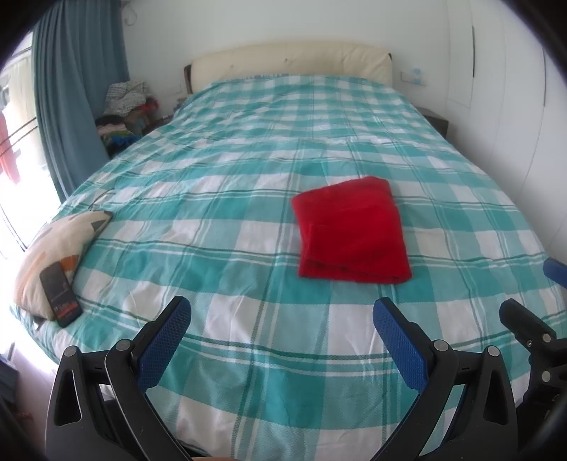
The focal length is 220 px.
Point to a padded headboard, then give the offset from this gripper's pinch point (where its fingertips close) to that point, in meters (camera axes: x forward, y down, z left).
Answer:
(291, 60), offset (1.110, -1.328, -0.079)

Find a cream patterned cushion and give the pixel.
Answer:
(53, 248)

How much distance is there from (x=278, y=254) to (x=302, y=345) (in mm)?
168

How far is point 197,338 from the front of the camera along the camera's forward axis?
0.887 feet

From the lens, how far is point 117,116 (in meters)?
1.40

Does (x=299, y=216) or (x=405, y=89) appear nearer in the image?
(x=299, y=216)

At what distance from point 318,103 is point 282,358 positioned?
133.0cm

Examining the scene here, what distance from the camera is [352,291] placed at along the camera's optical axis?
0.31 metres

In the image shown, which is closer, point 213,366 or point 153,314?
point 213,366

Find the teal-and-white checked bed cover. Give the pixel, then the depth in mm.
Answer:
(227,199), 494 mm

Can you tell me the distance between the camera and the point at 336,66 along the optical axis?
1227 mm

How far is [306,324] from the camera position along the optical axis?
0.918 feet

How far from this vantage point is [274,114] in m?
1.06

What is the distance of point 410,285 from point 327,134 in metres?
0.70

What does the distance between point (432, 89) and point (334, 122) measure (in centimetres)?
143.4

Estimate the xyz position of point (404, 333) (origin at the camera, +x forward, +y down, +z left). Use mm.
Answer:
(74, 41, -51)

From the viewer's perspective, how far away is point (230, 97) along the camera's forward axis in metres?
1.29

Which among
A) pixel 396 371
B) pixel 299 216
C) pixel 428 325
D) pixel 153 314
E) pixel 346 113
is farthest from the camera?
pixel 346 113

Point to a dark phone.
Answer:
(60, 294)

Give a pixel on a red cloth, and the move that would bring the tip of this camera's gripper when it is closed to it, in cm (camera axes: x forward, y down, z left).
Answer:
(353, 231), offset (21.3, -4.3, -11.8)

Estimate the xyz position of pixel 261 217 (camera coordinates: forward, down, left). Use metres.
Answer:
(0.446, -0.038, 0.038)

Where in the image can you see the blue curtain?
(74,78)

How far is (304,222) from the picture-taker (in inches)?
15.04
